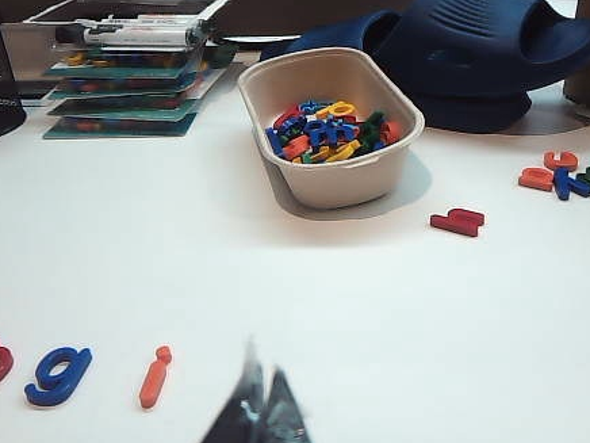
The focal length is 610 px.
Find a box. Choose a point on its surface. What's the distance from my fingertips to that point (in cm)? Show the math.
Where the fingertips would meet: pixel (265, 384), depth ~ 9.6 cm
Box: pixel (332, 72), depth ~ 54.7 cm
Forward = object depth - fingertip depth = 54.7 - 9.6 = 45.1 cm
Right of the fingertips ~ 1.7 cm
Down from the fingertips ~ -10.1 cm
Distance = sqrt(forward**2 + right**2 + down**2) = sqrt(45.1**2 + 1.7**2 + (-10.1)**2) = 46.2 cm
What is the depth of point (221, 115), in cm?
57.9
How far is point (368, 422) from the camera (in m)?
0.275
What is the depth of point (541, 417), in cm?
27.3
